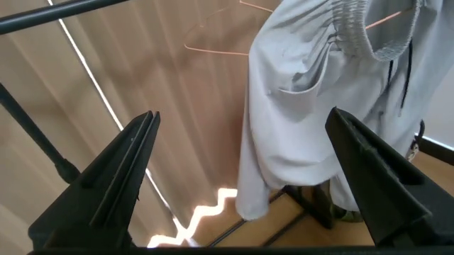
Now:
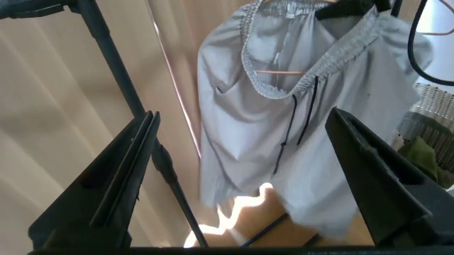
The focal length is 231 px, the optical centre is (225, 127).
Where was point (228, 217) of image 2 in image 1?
[183, 226]
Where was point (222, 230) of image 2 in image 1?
[180, 240]
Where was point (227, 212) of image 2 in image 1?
[182, 222]
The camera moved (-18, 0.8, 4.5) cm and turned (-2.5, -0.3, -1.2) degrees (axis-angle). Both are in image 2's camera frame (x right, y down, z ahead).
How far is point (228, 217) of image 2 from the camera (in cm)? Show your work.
Match in image 1: (183, 226)
Lens distortion: small
Corrected for the turn = (183, 226) rotated by (2.5, 0.3, 1.2) degrees = (183, 213)
Parallax in x = 183 - 228 = -45 px
Pixels from centre = 183 - 225 = -42 px
Depth = (focal length * move right - pixels from centre * move ahead) / parallax = (231 * (-18) - (-42) * 4.5) / (-45) = (-4158 - (-189)) / (-45) = -3969 / (-45) = 88.2 cm
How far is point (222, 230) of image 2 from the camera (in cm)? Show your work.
Match in image 1: (180, 240)
Lens distortion: small
Corrected for the turn = (180, 240) rotated by (2.5, 0.3, 1.2) degrees = (180, 227)
Parallax in x = 180 - 222 = -42 px
Pixels from centre = 180 - 225 = -45 px
Depth = (focal length * move right - pixels from centre * move ahead) / parallax = (231 * (-18) - (-45) * 4.5) / (-42) = (-4158 - (-202.5)) / (-42) = -3955.5 / (-42) = 94.2 cm
